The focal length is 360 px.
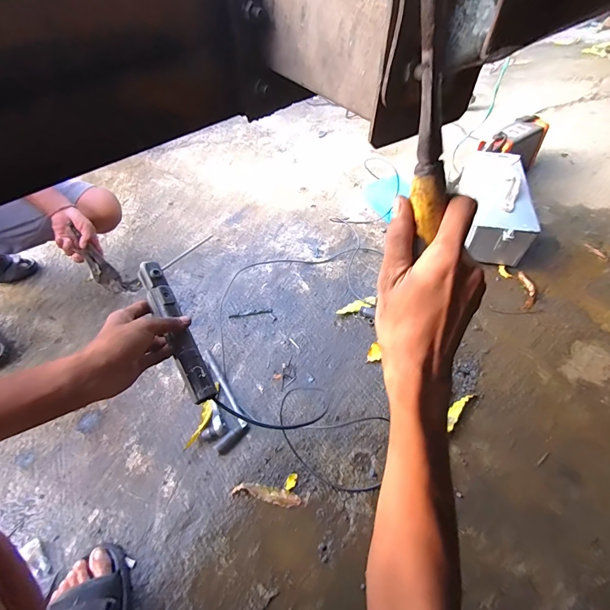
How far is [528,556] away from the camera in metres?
0.623

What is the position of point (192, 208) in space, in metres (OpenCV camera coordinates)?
(-0.419, -0.358, 1.340)

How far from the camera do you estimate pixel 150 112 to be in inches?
16.49

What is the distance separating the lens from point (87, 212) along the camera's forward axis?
0.937 m

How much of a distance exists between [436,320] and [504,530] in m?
0.613

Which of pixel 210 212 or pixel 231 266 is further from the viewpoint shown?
pixel 210 212

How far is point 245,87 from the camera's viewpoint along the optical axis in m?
0.442

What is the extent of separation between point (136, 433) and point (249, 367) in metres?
0.271

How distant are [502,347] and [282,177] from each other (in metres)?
1.020

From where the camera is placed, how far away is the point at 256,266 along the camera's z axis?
1054 mm

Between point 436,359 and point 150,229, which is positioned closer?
point 436,359

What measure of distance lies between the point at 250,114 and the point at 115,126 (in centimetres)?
16.6

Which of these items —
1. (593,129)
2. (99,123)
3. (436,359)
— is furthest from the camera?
(593,129)

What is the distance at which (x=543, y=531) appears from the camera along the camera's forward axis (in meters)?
0.641

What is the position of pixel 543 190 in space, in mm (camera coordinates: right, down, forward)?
(806, -386, 1220)

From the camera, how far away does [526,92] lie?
1707 millimetres

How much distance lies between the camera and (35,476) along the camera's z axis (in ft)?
2.312

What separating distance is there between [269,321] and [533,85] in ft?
6.084

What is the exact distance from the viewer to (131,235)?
123.3 cm

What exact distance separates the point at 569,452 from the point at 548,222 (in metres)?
0.711

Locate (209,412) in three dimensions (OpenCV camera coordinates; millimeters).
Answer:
(-208, 233, 783)

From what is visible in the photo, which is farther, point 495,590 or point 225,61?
point 495,590

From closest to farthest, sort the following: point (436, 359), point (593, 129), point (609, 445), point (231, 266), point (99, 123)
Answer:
point (436, 359), point (99, 123), point (609, 445), point (231, 266), point (593, 129)
